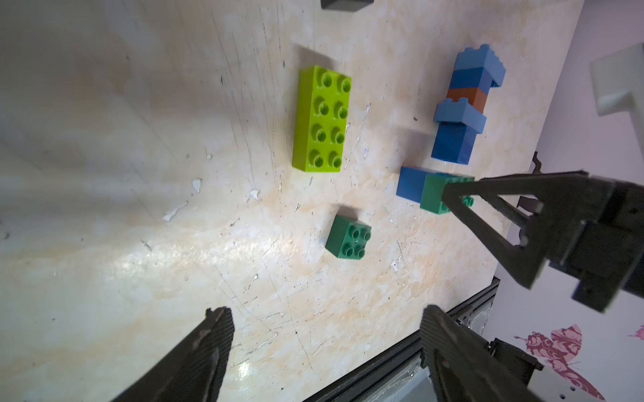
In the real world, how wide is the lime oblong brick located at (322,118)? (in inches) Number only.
1.4
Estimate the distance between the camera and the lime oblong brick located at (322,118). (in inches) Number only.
5.9
